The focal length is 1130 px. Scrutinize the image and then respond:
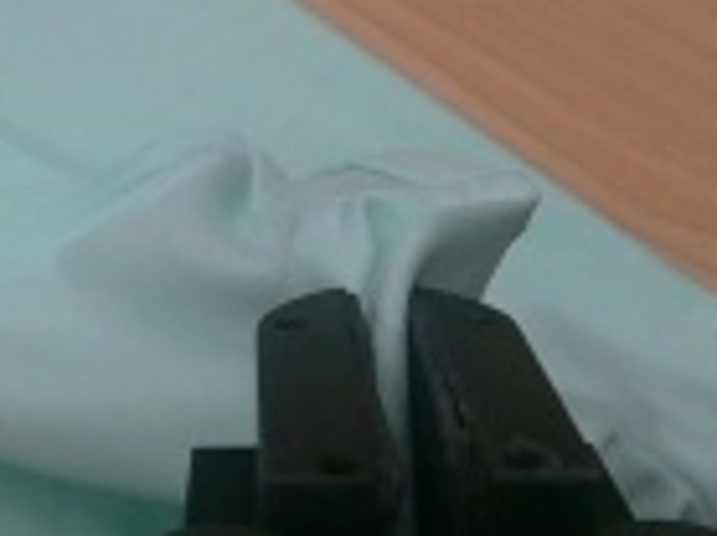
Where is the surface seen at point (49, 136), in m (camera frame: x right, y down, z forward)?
(-0.069, -0.029, 0.244)

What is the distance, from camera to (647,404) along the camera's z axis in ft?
0.711

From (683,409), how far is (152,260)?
4.38 inches

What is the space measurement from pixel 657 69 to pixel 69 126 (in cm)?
14.2

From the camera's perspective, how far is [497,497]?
76mm

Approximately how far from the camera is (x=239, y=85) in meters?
0.261

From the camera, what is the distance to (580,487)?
0.252ft

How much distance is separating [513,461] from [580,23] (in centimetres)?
22.5

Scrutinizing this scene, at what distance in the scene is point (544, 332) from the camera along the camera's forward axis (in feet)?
0.745

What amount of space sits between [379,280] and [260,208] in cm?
3.7

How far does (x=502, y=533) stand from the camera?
0.076m

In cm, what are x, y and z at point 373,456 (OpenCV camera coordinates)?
(0.1, 1.3, 7.8)

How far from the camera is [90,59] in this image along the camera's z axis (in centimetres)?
26.1

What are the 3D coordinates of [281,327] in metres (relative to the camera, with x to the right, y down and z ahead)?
(-0.007, 0.005, 0.102)

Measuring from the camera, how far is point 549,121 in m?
0.265

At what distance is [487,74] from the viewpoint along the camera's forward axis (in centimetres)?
27.3
